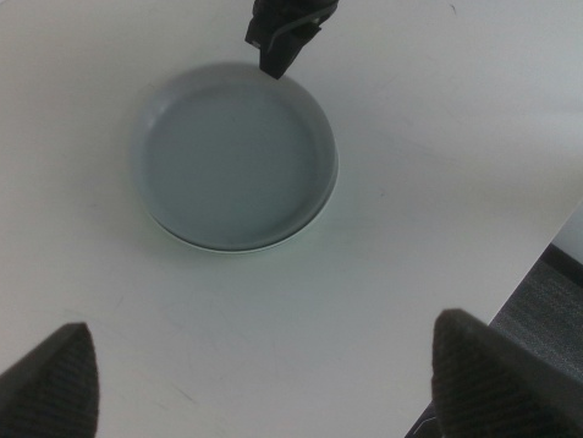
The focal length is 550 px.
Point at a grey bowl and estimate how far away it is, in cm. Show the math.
Position in the image: (235, 155)
Endpoints: (132, 157), (336, 157)
Size in pixels = 336 − 132 = 204 px
Real size ≈ 19.0 cm
Depth = focal length × real size ÷ size in pixels = 550 × 19.0 ÷ 204 = 51.2 cm
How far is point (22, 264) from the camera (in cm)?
48.9
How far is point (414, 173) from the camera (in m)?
0.522
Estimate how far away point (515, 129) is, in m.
0.540
